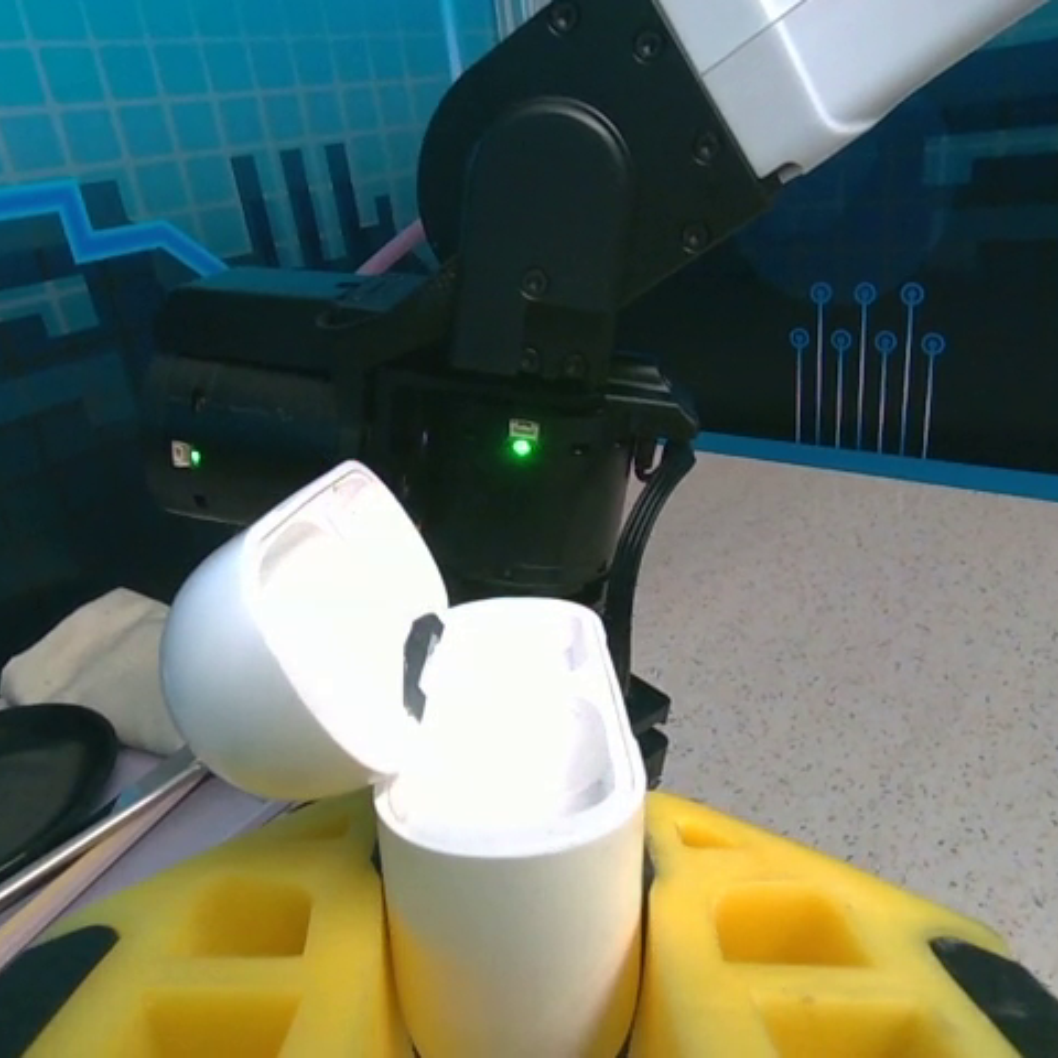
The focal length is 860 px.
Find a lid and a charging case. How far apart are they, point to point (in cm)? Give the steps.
Lid: at (300, 629), depth ≈ 6.2 cm
Charging case: at (510, 860), depth ≈ 5.8 cm
Difference across the image ≈ 2.1 cm
Depth difference = 6.2 − 5.8 = 0.4 cm
Total distance = √(difference across the image² + depth difference²) = √(2.1² + 0.4²) = 2.1 cm
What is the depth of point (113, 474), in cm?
58.5
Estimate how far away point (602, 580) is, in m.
0.229
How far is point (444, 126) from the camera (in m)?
0.175
